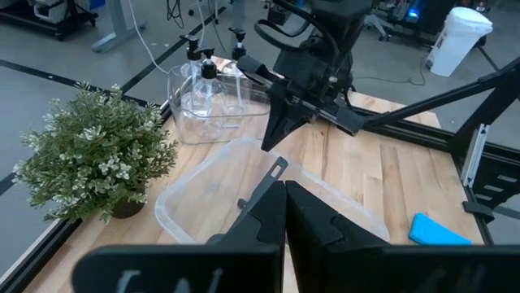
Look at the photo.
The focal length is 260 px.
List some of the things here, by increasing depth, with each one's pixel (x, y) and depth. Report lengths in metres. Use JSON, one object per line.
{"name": "potted green plant", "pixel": [99, 150], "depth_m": 0.321}
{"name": "clear plastic bin", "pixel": [379, 229], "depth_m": 0.333}
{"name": "blue object", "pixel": [424, 230], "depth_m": 0.498}
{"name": "clear pump bottle", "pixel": [209, 91], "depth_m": 0.547}
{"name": "clear pump bottle", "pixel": [192, 68], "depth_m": 0.554}
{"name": "clear plastic bin", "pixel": [220, 125], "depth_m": 0.584}
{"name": "white plastic bucket", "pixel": [464, 27], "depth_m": 2.683}

